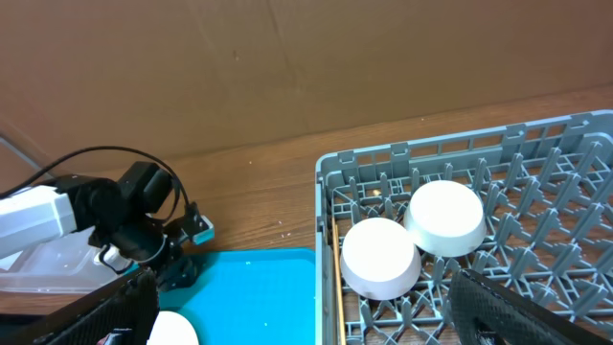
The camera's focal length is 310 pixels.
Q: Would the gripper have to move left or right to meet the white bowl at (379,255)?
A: right
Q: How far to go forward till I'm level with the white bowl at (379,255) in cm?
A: about 26.7 cm
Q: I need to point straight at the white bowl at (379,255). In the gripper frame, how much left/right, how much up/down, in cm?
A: 10.2 cm right, 20.9 cm down
